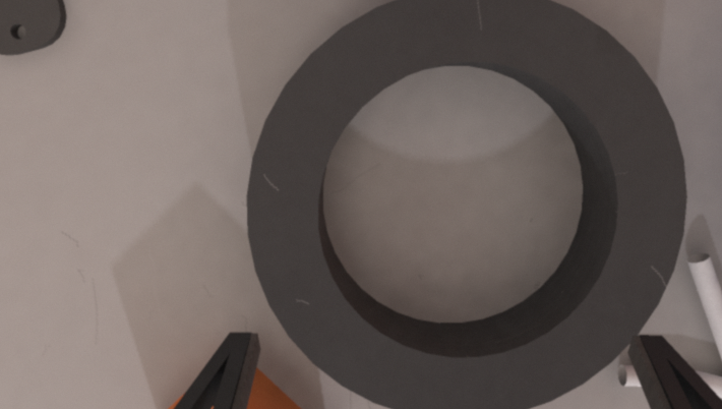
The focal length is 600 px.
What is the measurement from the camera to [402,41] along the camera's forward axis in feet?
0.471

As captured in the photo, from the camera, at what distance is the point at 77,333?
182 millimetres

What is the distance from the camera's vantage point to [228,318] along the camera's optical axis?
181 mm

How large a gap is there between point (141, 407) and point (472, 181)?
0.395 ft

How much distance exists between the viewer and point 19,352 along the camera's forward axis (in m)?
0.183

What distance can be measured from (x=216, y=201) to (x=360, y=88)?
0.058 meters

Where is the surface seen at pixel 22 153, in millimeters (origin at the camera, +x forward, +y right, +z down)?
(172, -95, -15)

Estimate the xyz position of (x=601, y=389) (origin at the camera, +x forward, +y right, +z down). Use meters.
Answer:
(0.187, 0.074, 0.057)

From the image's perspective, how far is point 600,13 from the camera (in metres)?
0.166

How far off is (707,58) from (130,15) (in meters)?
0.162

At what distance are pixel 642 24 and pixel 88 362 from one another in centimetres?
18.8

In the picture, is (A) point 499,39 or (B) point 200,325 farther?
(B) point 200,325

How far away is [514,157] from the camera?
173mm

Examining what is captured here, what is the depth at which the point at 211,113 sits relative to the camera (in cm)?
17.0

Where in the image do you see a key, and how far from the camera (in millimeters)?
(10,1), 161 millimeters

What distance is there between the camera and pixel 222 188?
6.86 inches

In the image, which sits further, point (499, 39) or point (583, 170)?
point (583, 170)
